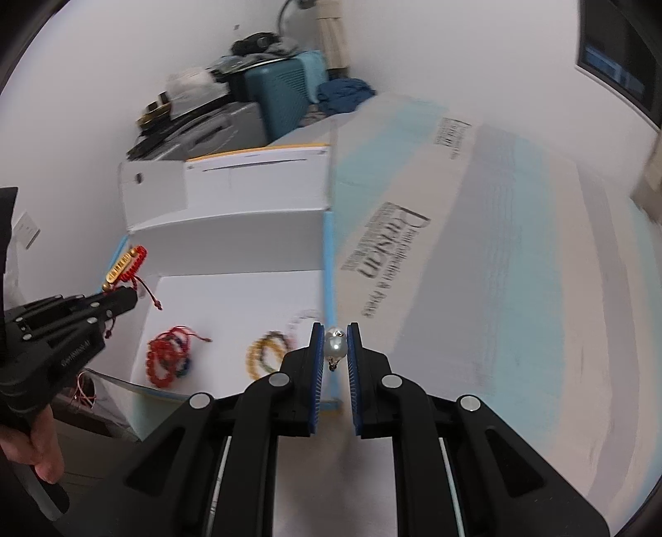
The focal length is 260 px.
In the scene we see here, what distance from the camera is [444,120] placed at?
75.9 centimetres

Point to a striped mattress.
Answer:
[517,268]

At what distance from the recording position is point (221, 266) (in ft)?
1.280

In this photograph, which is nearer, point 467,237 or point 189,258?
point 189,258

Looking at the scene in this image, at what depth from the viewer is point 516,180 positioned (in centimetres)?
58.0

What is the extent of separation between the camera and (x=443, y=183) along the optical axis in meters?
0.569

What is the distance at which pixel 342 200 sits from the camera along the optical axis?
530mm

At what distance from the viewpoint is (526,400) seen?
0.250 m

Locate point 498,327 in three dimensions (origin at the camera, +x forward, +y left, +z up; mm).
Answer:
(330, -248, -90)

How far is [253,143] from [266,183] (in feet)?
1.223

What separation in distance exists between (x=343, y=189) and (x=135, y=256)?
471 mm

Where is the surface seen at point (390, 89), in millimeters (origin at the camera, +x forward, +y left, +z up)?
(903, -230, 794)

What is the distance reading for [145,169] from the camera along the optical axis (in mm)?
345

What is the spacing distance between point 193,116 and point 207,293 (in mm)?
626

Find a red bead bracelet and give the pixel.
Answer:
[168, 355]

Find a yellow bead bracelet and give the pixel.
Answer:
[267, 355]

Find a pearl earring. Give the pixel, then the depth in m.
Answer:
(335, 346), 0.115 m

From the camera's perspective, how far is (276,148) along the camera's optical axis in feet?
1.629

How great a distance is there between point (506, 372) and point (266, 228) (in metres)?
0.399
